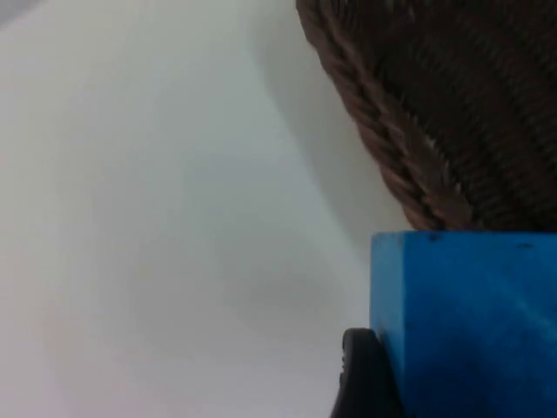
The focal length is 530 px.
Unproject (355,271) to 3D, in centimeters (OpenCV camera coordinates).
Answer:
(4.0, 2.8, 28.8)

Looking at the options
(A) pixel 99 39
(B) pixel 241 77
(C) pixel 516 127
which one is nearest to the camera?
(C) pixel 516 127

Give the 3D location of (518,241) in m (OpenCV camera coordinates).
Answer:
(0.039, 0.004, 0.089)

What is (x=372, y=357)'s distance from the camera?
101mm

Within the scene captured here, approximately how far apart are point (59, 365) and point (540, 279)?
0.931 feet

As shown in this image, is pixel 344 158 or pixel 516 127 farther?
pixel 344 158

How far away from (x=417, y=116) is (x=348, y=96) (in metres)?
0.064

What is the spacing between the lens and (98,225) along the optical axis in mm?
320

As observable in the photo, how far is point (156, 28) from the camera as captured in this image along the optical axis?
0.343 m

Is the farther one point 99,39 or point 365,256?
point 99,39

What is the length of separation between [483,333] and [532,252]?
16 mm

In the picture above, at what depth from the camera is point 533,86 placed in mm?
277

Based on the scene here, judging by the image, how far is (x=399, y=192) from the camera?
0.223m

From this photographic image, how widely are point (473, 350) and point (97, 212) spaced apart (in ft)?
0.904

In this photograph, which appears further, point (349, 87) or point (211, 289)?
point (211, 289)

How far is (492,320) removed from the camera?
8.8 centimetres

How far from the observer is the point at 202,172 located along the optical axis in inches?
12.46

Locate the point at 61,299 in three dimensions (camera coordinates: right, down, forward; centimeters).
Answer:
(-12.9, 4.7, 31.4)

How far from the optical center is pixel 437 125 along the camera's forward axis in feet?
0.923

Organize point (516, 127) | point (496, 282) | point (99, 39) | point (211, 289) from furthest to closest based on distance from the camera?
point (99, 39) > point (211, 289) > point (516, 127) > point (496, 282)

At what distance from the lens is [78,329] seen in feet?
1.011

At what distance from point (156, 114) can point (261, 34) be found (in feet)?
0.267

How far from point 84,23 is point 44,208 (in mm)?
125
